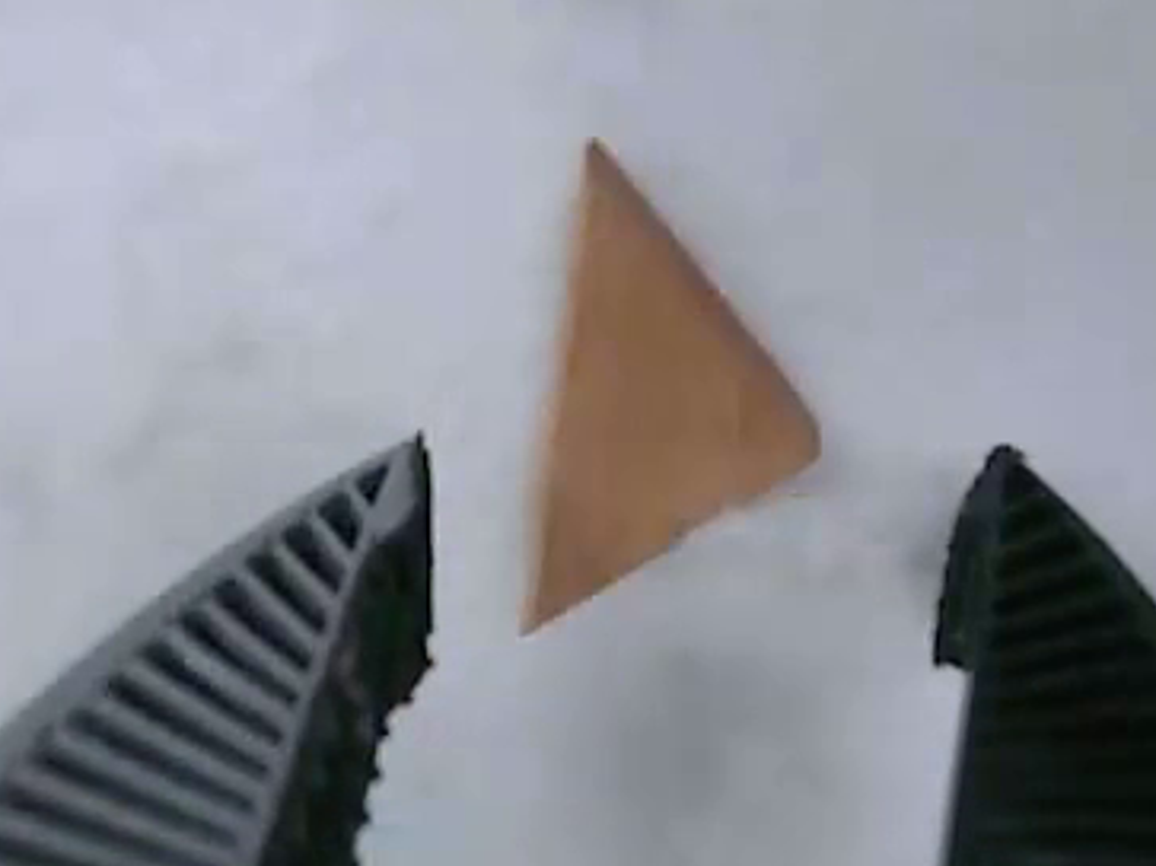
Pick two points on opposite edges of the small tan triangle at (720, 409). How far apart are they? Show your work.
Physical span ≈ 2.4 cm
Edge pixels: (557, 385), (815, 423)
Span in the image = √((815 - 557)² + (423 - 385)²) = 261 px
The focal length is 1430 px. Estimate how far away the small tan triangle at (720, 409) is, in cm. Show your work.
Depth = focal length · physical span / span in the image = 1430 · 2.4 / 261 = 13.1 cm
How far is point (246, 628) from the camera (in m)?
0.100
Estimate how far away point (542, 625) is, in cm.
14.4
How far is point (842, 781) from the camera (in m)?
0.145
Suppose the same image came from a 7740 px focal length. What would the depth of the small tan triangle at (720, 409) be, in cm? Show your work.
Depth = focal length · physical span / span in the image = 7740 · 2.4 / 261 = 71.2 cm
